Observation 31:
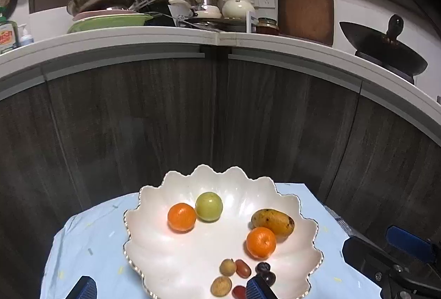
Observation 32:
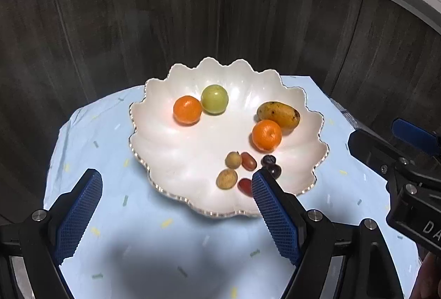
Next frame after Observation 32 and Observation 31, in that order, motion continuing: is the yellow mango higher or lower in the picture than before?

Lower

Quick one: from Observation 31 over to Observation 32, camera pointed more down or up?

Down

